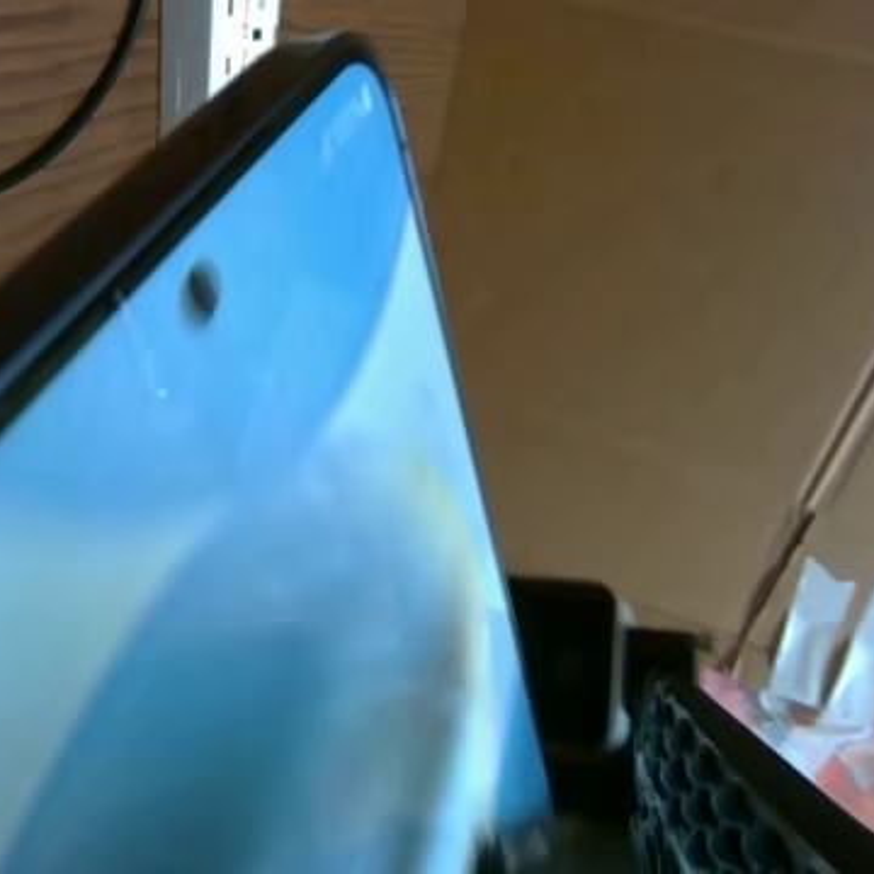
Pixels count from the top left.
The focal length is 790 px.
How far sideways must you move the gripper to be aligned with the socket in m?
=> Left: 0.078 m
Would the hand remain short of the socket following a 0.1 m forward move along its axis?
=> Yes
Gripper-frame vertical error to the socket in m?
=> Up: 0.070 m
